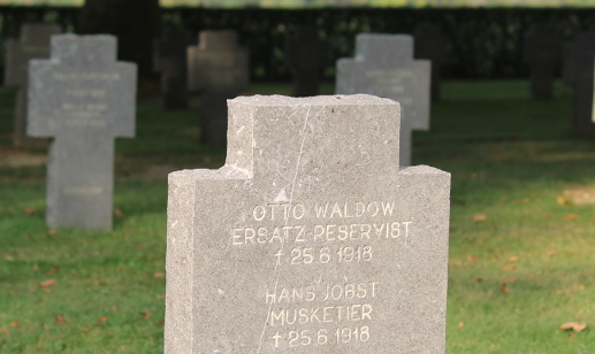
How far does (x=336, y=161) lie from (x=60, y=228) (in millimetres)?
6844

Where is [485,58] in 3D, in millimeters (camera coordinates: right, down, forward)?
(4670, -2971, 31522)

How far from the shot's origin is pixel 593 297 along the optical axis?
8.10 m

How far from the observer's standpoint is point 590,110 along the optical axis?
1813cm

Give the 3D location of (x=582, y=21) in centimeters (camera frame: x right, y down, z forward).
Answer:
(733, -401, 3265)

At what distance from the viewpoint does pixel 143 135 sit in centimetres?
1817

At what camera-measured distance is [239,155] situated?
12.9ft

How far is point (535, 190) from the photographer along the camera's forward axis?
12.6 m

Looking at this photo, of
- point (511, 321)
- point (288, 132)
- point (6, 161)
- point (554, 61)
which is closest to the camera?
point (288, 132)

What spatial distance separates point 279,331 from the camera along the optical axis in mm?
4012

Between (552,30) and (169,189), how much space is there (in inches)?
813

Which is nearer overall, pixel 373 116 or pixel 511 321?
pixel 373 116

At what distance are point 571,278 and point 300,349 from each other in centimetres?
498

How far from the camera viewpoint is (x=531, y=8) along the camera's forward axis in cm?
3207

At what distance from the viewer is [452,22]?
103ft

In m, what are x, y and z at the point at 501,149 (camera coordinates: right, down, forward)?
(2.66, -0.35, 16.52)

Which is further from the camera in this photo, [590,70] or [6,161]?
[590,70]

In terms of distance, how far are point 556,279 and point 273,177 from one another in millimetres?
5166

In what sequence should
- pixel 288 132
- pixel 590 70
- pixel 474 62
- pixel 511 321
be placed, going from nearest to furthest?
pixel 288 132 < pixel 511 321 < pixel 590 70 < pixel 474 62

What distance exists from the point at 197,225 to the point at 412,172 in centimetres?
79

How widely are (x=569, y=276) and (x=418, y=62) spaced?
12.7ft

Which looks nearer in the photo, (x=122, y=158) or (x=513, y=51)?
(x=122, y=158)

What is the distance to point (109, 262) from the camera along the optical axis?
9.24 m
